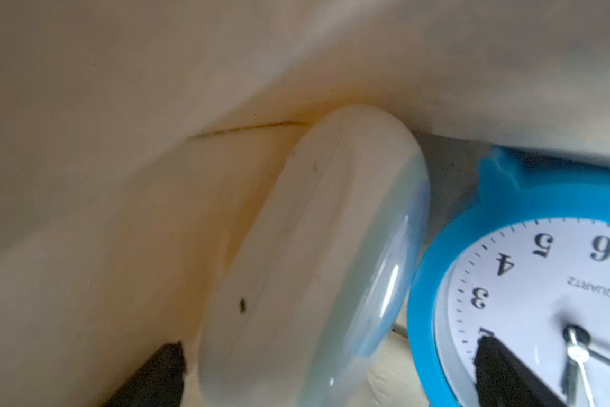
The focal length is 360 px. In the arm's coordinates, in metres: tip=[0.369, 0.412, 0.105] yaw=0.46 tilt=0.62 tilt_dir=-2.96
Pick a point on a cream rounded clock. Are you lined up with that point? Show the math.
Cream rounded clock: at (308, 291)
Going straight down, the gripper lands at: (325, 367)
Error right in the picture ≈ -0.006 m
Error up in the picture ≈ 0.020 m
Picture right, in the arm's axes = (cos(yaw), sin(yaw)) = (cos(0.46), sin(0.46)) = (0.896, 0.444)
Picture up, in the arm's axes = (-sin(yaw), cos(yaw)) = (-0.444, 0.896)
Move = error right × picture right + error up × picture up = -0.006 × (0.896, 0.444) + 0.020 × (-0.444, 0.896) = (-0.014, 0.015) m
Goal = tip + move = (0.369, 0.412) + (-0.014, 0.015) = (0.355, 0.427) m
Distance to move = √((-0.014)² + 0.015²) = 0.021 m
Lined up (within 0.02 m)? 0.021 ≥ 0.02, so no
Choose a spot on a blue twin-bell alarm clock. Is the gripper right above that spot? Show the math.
Blue twin-bell alarm clock: at (609, 291)
Going straight down, the gripper lands at: (325, 367)
Error right in the picture ≈ 0.061 m
Error up in the picture ≈ 0.011 m
Picture right, in the arm's axes = (cos(yaw), sin(yaw)) = (cos(0.46), sin(0.46)) = (0.896, 0.444)
Picture up, in the arm's axes = (-sin(yaw), cos(yaw)) = (-0.444, 0.896)
Move = error right × picture right + error up × picture up = 0.061 × (0.896, 0.444) + 0.011 × (-0.444, 0.896) = (0.050, 0.037) m
Goal = tip + move = (0.369, 0.412) + (0.050, 0.037) = (0.419, 0.449) m
Distance to move = √(0.050² + 0.037²) = 0.062 m
Lined up (within 0.02 m)? 0.062 ≥ 0.02, so no
